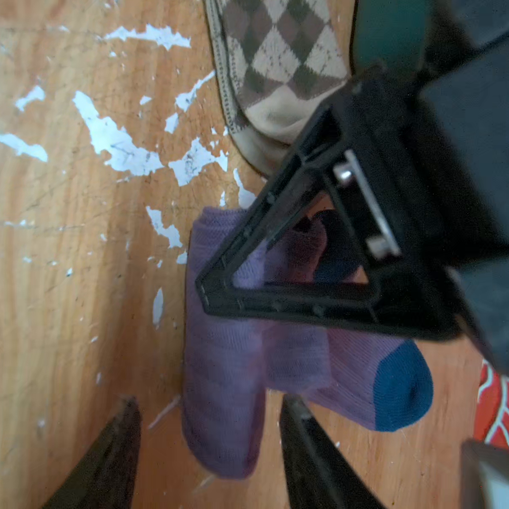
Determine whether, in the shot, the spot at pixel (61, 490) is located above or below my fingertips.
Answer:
Below
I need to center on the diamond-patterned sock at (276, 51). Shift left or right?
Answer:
Right
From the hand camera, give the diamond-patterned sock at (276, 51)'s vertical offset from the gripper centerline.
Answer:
105 mm up
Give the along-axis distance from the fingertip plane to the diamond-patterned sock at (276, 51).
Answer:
106 mm
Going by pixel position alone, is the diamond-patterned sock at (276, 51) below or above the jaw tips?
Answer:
Above
